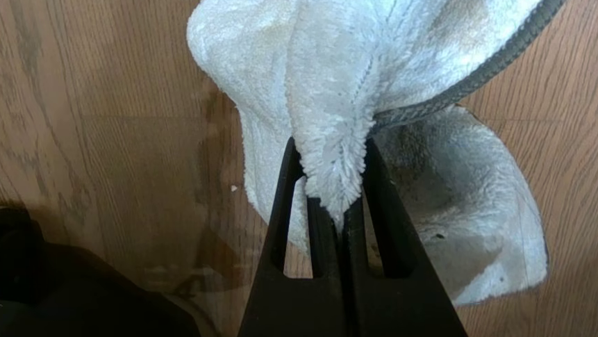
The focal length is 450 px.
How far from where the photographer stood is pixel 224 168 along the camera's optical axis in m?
0.48

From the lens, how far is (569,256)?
0.53 meters

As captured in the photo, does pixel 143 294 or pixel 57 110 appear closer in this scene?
pixel 57 110

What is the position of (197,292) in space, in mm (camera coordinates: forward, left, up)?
(553, 125, -150)

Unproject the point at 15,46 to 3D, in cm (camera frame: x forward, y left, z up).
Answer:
(43.0, 27.9, 12.0)

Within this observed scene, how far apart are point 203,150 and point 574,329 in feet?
1.68

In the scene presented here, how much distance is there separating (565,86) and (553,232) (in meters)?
0.17

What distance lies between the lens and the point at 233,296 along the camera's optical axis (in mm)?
556

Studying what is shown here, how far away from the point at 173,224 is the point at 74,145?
0.14 metres

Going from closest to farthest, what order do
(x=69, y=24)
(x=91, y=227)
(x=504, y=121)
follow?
(x=69, y=24) → (x=504, y=121) → (x=91, y=227)

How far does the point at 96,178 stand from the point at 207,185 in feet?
0.40

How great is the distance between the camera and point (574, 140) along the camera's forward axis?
476 mm

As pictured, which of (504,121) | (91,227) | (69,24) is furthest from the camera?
(91,227)

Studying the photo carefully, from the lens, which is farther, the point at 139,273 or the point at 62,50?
the point at 139,273

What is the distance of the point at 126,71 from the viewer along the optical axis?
1.443 ft

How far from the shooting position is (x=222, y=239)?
522 millimetres

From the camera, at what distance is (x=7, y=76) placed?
442 mm

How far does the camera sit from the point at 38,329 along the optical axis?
1.167ft

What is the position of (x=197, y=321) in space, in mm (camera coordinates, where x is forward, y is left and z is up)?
(569, 128, -191)

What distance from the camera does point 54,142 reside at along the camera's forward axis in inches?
18.56

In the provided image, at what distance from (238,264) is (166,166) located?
5.75 inches

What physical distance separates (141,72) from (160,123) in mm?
55

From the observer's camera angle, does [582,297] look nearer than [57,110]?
No
